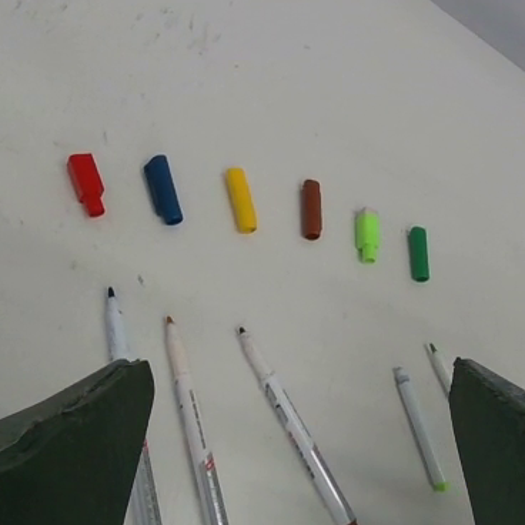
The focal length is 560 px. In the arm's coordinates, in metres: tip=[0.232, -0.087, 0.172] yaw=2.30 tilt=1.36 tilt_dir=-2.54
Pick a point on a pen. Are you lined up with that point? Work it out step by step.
Pen: at (307, 452)
Spot straight below the gripper: (131, 459)
Offset right in the image ≈ 0.094 m
Offset up in the image ≈ 0.012 m
Image right, in the arm's axes = (cos(yaw), sin(yaw)) = (cos(2.30), sin(2.30)) = (-0.666, 0.746)
Image up, in the arm's axes = (-sin(yaw), cos(yaw)) = (-0.746, -0.666)
Move = offset right × image right + offset up × image up = 0.094 × (-0.666, 0.746) + 0.012 × (-0.746, -0.666) = (-0.072, 0.062) m
Goal = tip + move = (0.232, -0.087) + (-0.072, 0.062) = (0.160, -0.025) m
Length of the move = √((-0.072)² + 0.062²) = 0.095 m
Lined up (within 0.02 m)? 0.095 ≥ 0.02, so no
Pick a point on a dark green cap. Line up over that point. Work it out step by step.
Dark green cap: at (418, 234)
Spot straight below the gripper: (131, 459)
Offset right in the image ≈ 0.187 m
Offset up in the image ≈ 0.183 m
Image right, in the arm's axes = (cos(yaw), sin(yaw)) = (cos(2.30), sin(2.30)) = (-0.666, 0.746)
Image up, in the arm's axes = (-sin(yaw), cos(yaw)) = (-0.746, -0.666)
Move = offset right × image right + offset up × image up = 0.187 × (-0.666, 0.746) + 0.183 × (-0.746, -0.666) = (-0.261, 0.018) m
Goal = tip + move = (0.232, -0.087) + (-0.261, 0.018) = (-0.029, -0.069) m
Length of the move = √((-0.261)² + 0.018²) = 0.262 m
Lined up already (within 0.02 m)? 0.262 ≥ 0.02, so no
